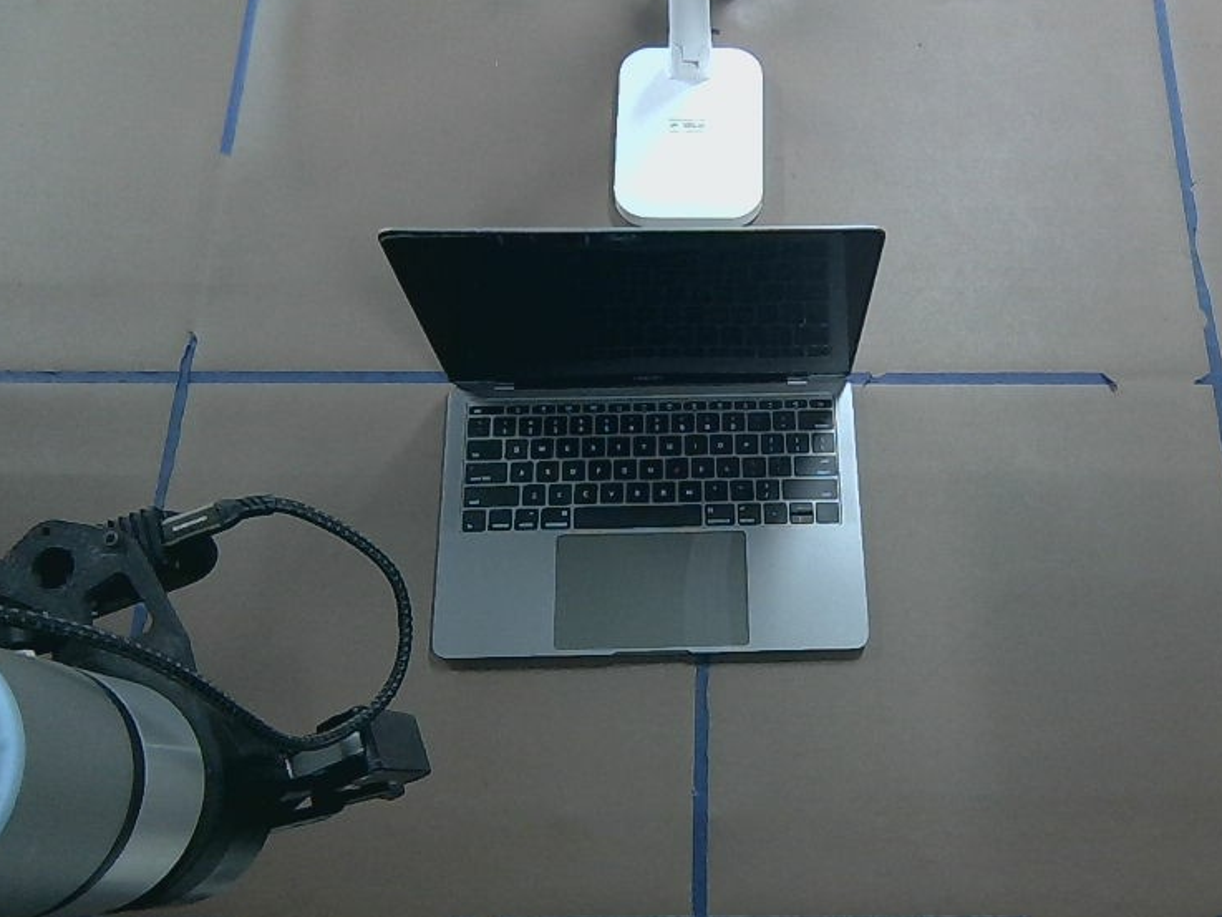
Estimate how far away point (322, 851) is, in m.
0.768
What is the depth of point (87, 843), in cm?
31.6
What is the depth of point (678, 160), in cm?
93.7
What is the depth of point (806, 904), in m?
0.764
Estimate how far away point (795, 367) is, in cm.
89.1
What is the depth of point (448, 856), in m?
0.770
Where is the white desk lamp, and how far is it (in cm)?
(688, 113), 96.1 cm
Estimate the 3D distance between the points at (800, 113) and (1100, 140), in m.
0.254
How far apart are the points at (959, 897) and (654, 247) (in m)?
0.540
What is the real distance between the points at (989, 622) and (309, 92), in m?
0.715
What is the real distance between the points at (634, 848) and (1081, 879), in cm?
29.8
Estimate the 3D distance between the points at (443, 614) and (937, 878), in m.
0.383
